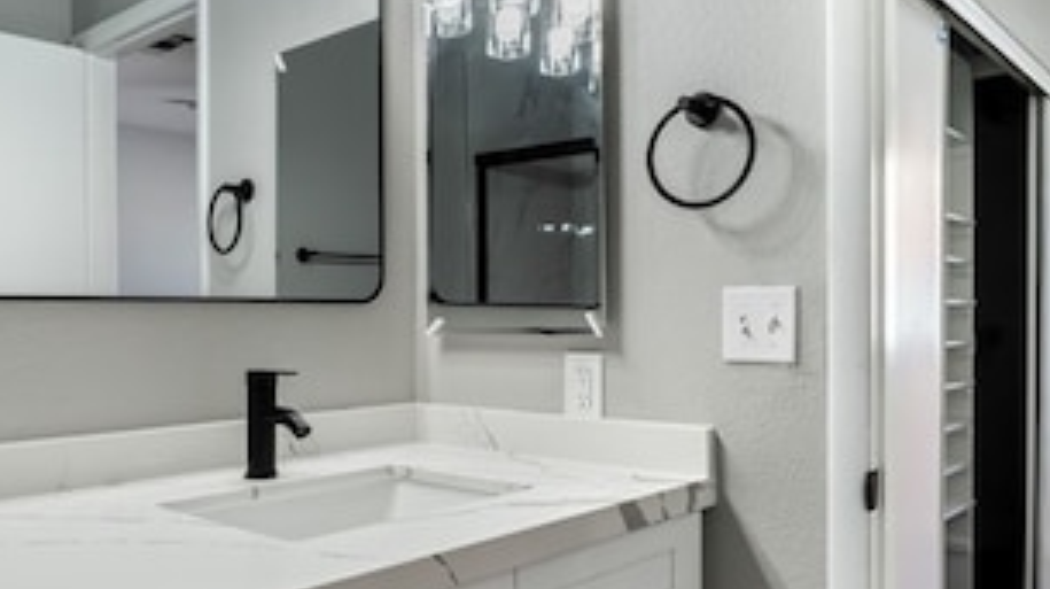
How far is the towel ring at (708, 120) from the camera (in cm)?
148.7
